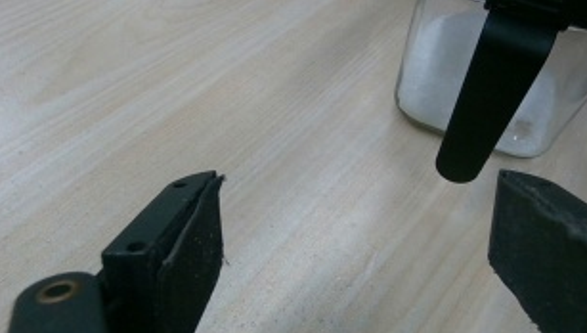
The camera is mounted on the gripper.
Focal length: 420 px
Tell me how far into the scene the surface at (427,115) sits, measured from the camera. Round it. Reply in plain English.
Looking through the camera, the surface at (427,115) is about 18 centimeters away.
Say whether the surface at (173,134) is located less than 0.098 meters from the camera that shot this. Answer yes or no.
no
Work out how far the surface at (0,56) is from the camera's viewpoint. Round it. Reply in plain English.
In this image, the depth of the surface at (0,56) is roughly 22 centimeters.
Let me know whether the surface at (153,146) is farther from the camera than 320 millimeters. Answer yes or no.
no
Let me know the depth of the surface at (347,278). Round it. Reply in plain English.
The z-distance from the camera to the surface at (347,278) is 15 centimeters.
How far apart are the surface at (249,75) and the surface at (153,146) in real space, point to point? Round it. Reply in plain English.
The surface at (249,75) and the surface at (153,146) sit about 6 centimeters from each other.
